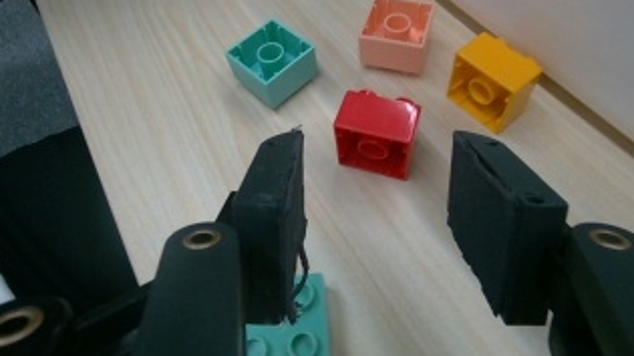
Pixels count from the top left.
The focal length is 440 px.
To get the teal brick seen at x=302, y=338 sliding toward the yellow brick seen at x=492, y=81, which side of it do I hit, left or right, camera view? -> left
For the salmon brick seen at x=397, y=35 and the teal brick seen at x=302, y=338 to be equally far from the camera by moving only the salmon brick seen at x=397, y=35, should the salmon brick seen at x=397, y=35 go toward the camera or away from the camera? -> toward the camera
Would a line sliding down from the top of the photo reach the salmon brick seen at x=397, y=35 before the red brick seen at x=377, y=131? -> yes
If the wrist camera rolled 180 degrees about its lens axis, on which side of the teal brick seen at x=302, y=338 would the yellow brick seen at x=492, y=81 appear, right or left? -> left
